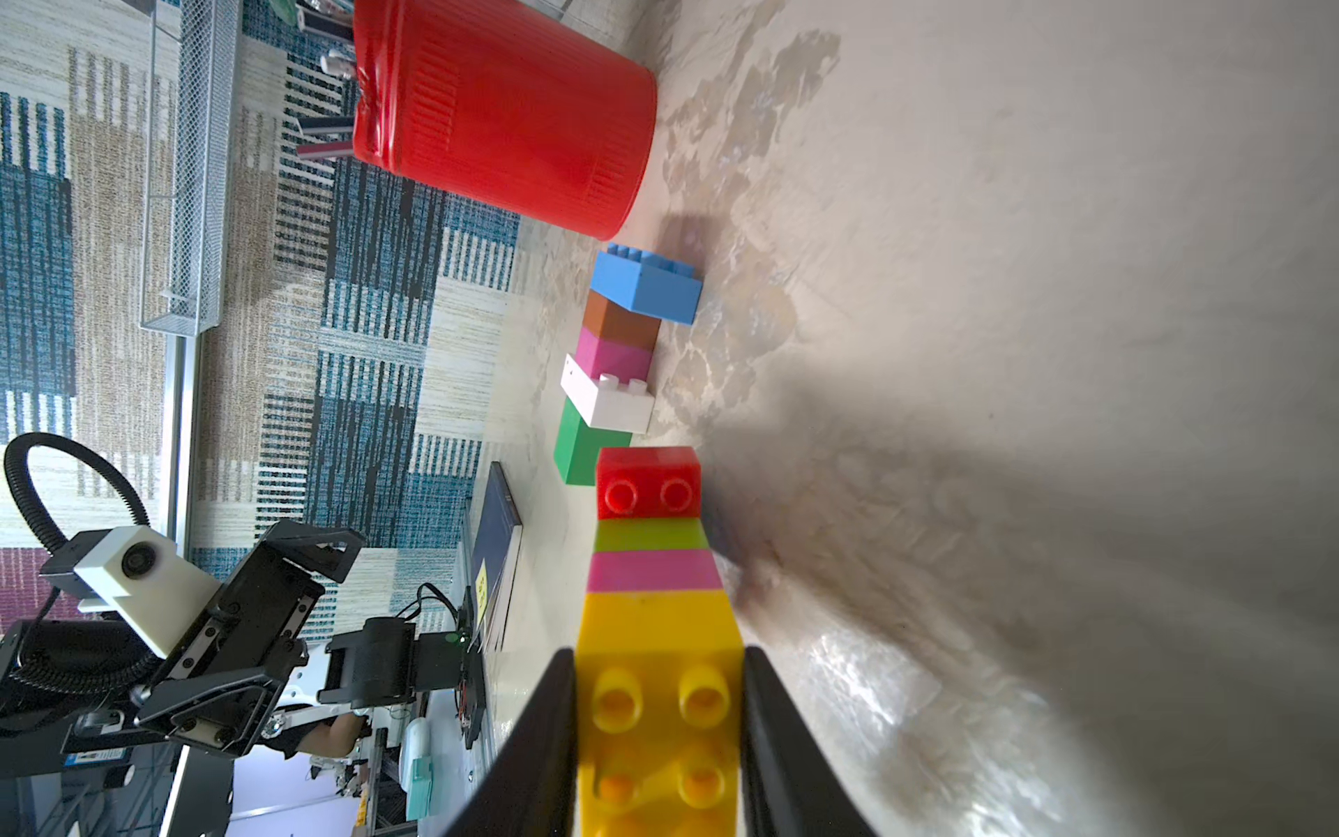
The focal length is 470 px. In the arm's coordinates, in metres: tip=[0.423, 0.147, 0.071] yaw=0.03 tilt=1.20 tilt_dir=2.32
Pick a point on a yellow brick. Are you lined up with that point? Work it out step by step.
Yellow brick: at (655, 696)
Spot straight below the gripper: (859, 660)
Offset right in the picture: about 0.010 m (measured parallel to the ground, though from here the point appears left of the landing spot)
Offset up in the picture: about 0.001 m
Picture right, in the arm's axes = (cos(yaw), sin(yaw)) = (cos(0.03), sin(0.03)) = (1.000, 0.030)
Picture up, in the arm's axes = (-sin(yaw), cos(yaw)) = (-0.030, 1.000)
Move = offset right * picture right + offset up * picture up = 0.010 * (1.000, 0.030) + 0.001 * (-0.030, 1.000) = (0.010, 0.001) m
Target = tip + move = (0.423, 0.147) + (0.010, 0.001) = (0.433, 0.148) m
Distance to move = sqrt(0.010^2 + 0.001^2) = 0.010 m
Lined up (within 0.02 m)? 0.010 < 0.02, so yes
